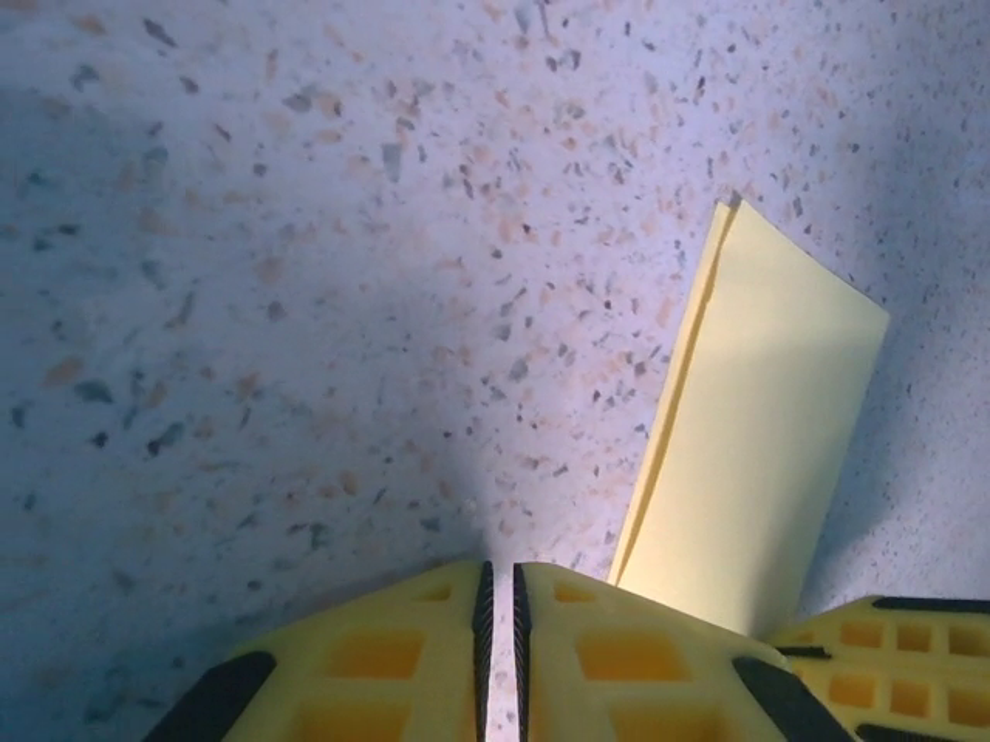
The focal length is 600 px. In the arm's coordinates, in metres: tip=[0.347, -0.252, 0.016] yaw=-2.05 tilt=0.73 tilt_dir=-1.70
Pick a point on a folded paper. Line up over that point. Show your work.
Folded paper: at (758, 449)
Going straight down, the gripper lands at: (486, 579)
Error right in the image ≈ 0.083 m
Error up in the image ≈ 0.001 m
Image right, in the arm's axes = (cos(yaw), sin(yaw)) = (cos(-2.05), sin(-2.05)) = (-0.461, -0.887)
Image up, in the arm's axes = (-sin(yaw), cos(yaw)) = (0.887, -0.461)
Move = error right × image right + error up × image up = 0.083 × (-0.461, -0.887) + 0.001 × (0.887, -0.461) = (-0.037, -0.074) m
Target = tip + move = (0.347, -0.252) + (-0.037, -0.074) = (0.310, -0.326) m
Distance to move = √((-0.037)² + (-0.074)²) = 0.083 m
Lined up to begin with (within 0.02 m)? 0.083 ≥ 0.02, so no
